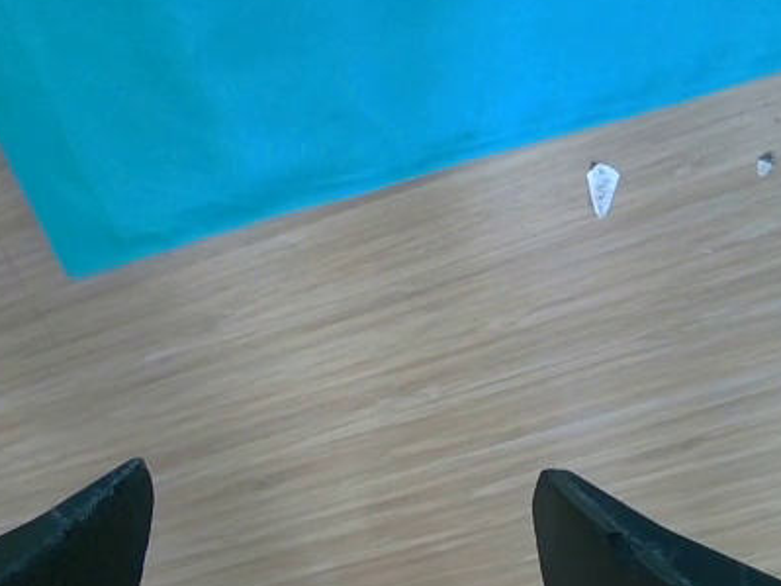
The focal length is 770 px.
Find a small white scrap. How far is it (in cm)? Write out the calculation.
Location: (601, 177)
Opposite edges: (603, 163), (603, 216)
Size in the image = 216 - 163 = 53 px
True size: about 1.5 cm
Depth = focal length * true size / size in the image = 770 * 1.5 / 53 = 21.8 cm
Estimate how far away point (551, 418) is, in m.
0.272
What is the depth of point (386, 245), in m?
0.232
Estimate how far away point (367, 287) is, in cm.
24.0
